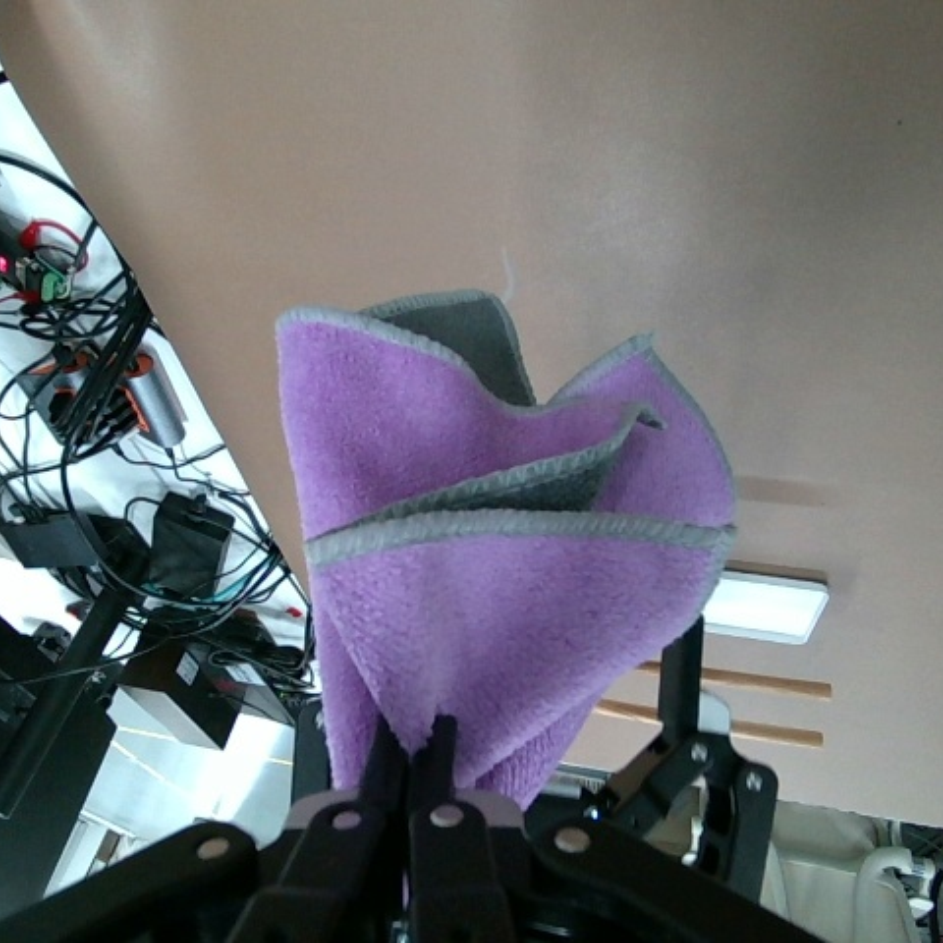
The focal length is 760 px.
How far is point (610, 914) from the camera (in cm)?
9.8
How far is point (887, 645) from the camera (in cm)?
75.9
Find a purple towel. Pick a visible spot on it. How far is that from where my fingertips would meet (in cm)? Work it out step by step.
Where the fingertips would meet: pixel (418, 751), depth ≈ 16.4 cm
Purple towel: pixel (509, 549), depth ≈ 15.1 cm
Ahead = object depth - fingertip depth = 15.1 - 16.4 = -1.3 cm
Right of the fingertips ≈ 1.9 cm
Down from the fingertips ≈ -4.5 cm
Distance = √(ahead² + right² + down²) = √((-1.3)² + 1.9² + (-4.5)²) = 5.1 cm
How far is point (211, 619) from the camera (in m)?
0.96
